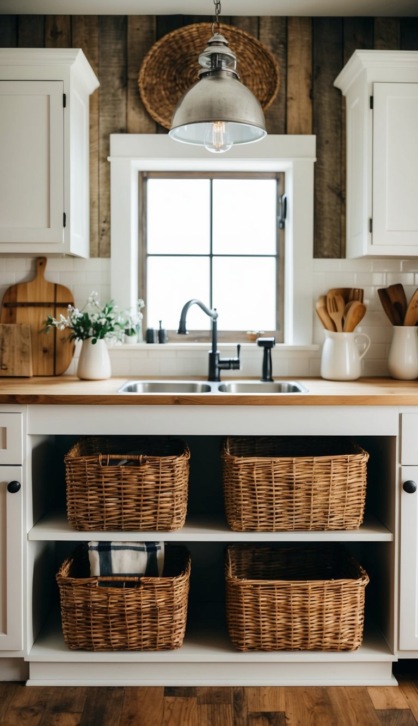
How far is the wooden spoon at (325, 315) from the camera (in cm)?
280.7
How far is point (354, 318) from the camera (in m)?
2.742
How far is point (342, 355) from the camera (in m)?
2.723
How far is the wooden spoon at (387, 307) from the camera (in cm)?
289.1
